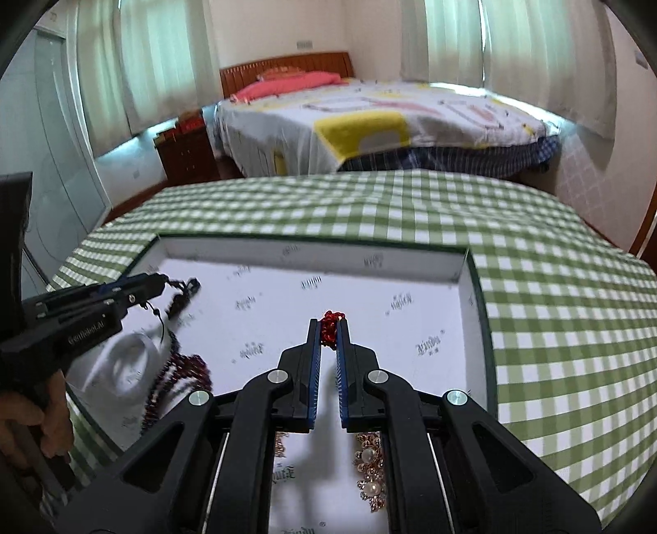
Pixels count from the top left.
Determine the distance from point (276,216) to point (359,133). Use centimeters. About 28.4 cm apart.
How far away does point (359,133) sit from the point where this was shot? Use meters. Depth: 0.459 m.
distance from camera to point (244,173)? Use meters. Around 1.288 m.
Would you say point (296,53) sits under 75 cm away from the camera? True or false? false
